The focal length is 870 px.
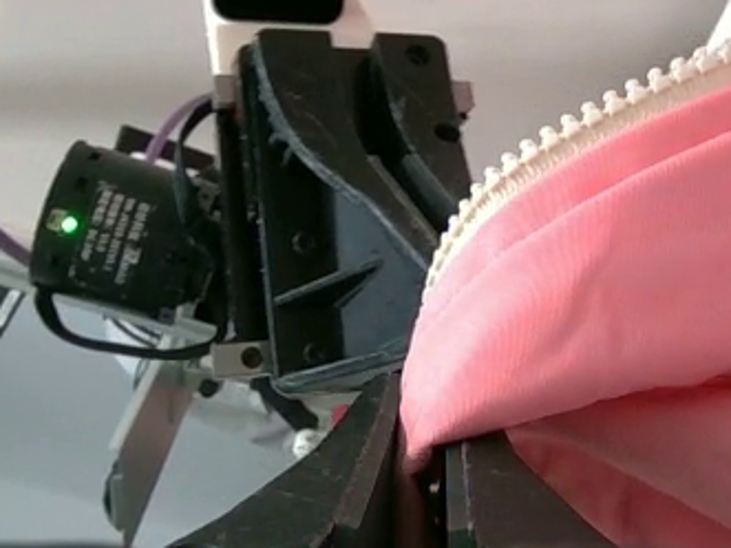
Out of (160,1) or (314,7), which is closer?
(314,7)

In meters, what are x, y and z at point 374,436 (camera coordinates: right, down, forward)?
(0.001, 0.021, 0.110)

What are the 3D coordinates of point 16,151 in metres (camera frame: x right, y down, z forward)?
(-0.311, -0.110, 0.815)

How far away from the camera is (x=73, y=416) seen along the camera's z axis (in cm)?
290.4

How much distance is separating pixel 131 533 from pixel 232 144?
2.670 feet

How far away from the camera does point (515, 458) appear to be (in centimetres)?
10.0

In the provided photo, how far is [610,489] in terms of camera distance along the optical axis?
151 millimetres

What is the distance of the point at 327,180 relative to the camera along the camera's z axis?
213 mm

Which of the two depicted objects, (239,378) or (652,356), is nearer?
(652,356)

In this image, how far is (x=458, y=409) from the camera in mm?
115

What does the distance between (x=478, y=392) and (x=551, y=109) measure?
659mm

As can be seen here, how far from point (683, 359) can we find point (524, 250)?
0.107 feet

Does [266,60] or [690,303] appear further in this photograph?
[266,60]

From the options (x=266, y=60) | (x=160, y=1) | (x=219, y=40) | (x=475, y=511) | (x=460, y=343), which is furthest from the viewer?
(x=160, y=1)

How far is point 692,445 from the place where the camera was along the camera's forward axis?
0.492ft

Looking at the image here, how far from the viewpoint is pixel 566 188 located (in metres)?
0.14

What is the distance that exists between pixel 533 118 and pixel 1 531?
286.7cm

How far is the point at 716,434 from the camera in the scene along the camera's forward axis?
15.0 cm

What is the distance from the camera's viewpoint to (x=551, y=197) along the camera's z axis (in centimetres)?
13.8

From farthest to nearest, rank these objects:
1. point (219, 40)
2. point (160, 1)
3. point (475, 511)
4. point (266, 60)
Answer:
point (160, 1) > point (219, 40) > point (266, 60) > point (475, 511)

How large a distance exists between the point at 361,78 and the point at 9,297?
821 mm

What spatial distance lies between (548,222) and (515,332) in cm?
2.1

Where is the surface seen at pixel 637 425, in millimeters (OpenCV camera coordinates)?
(48, 27, 149)
